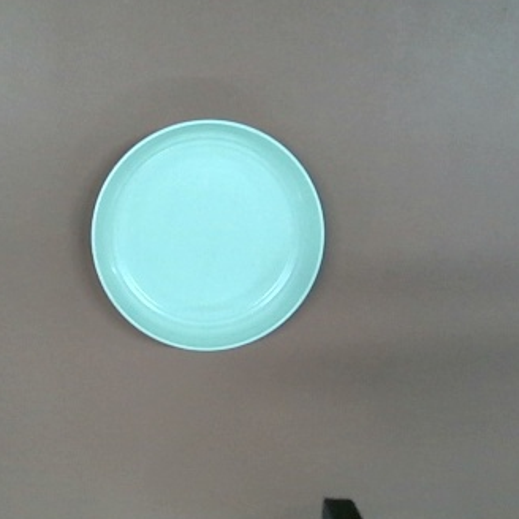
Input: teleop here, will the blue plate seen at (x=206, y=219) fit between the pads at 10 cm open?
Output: Nope.
